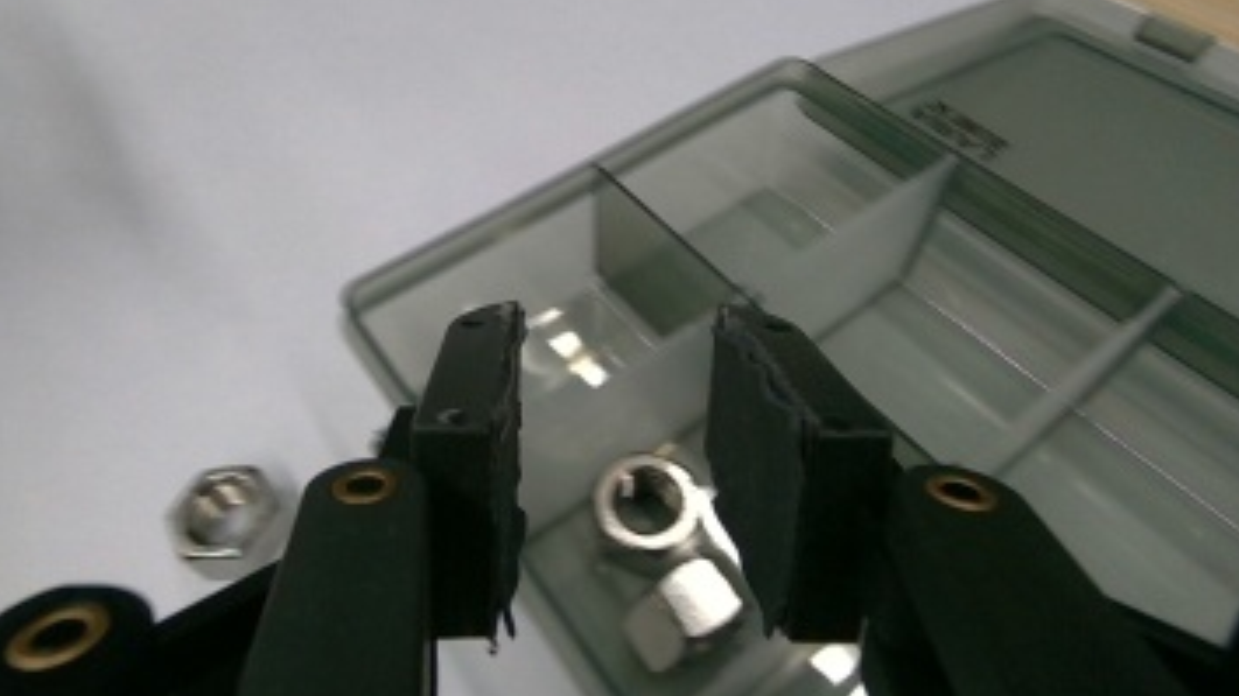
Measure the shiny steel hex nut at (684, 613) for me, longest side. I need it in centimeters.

2.1 centimetres

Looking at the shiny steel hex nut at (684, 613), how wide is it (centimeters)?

1.5 centimetres

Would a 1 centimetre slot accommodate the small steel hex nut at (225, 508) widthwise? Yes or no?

No

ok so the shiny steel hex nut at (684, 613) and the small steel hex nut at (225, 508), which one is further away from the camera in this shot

The small steel hex nut

